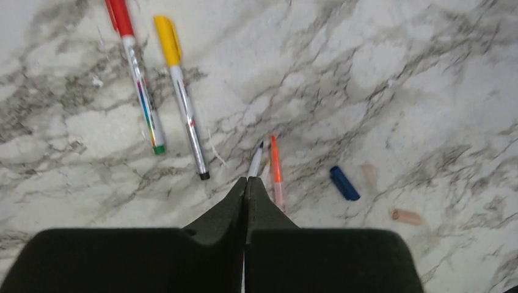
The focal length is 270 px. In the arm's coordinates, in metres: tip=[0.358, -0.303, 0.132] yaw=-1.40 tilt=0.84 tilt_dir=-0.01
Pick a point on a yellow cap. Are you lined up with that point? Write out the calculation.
Yellow cap: pixel (164, 24)
Going straight down, the gripper lands at: (229, 162)
Offset right in the picture ≈ -0.055 m
Offset up in the picture ≈ 0.118 m
Picture right, in the arm's axes = (cos(yaw), sin(yaw)) = (cos(-1.40), sin(-1.40)) = (0.170, -0.985)
Picture up, in the arm's axes = (-sin(yaw), cos(yaw)) = (0.985, 0.170)
Move = offset right × picture right + offset up × picture up = -0.055 × (0.170, -0.985) + 0.118 × (0.985, 0.170) = (0.107, 0.074) m
New position = tip + move = (0.358, -0.303) + (0.107, 0.074) = (0.465, -0.229) m
Distance to move = √(0.107² + 0.074²) = 0.130 m
Lined up (within 0.02 m)? 0.130 ≥ 0.02, so no
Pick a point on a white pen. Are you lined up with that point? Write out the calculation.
White pen: pixel (256, 160)
Going straight down, the gripper lands at: (229, 162)
Offset right in the picture ≈ 0.024 m
Offset up in the picture ≈ 0.003 m
Picture right, in the arm's axes = (cos(yaw), sin(yaw)) = (cos(-1.40), sin(-1.40)) = (0.170, -0.985)
Picture up, in the arm's axes = (-sin(yaw), cos(yaw)) = (0.985, 0.170)
Move = offset right × picture right + offset up × picture up = 0.024 × (0.170, -0.985) + 0.003 × (0.985, 0.170) = (0.007, -0.023) m
New position = tip + move = (0.358, -0.303) + (0.007, -0.023) = (0.365, -0.326) m
Distance to move = √(0.007² + (-0.023)²) = 0.024 m
Lined up (within 0.02 m)? 0.024 ≥ 0.02, so no
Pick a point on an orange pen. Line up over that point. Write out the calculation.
Orange pen: pixel (275, 162)
Going straight down, the gripper lands at: (229, 162)
Offset right in the picture ≈ 0.044 m
Offset up in the picture ≈ 0.001 m
Picture right, in the arm's axes = (cos(yaw), sin(yaw)) = (cos(-1.40), sin(-1.40)) = (0.170, -0.985)
Picture up, in the arm's axes = (-sin(yaw), cos(yaw)) = (0.985, 0.170)
Move = offset right × picture right + offset up × picture up = 0.044 × (0.170, -0.985) + 0.001 × (0.985, 0.170) = (0.008, -0.043) m
New position = tip + move = (0.358, -0.303) + (0.008, -0.043) = (0.366, -0.346) m
Distance to move = √(0.008² + (-0.043)²) = 0.044 m
Lined up already (within 0.02 m)? 0.044 ≥ 0.02, so no
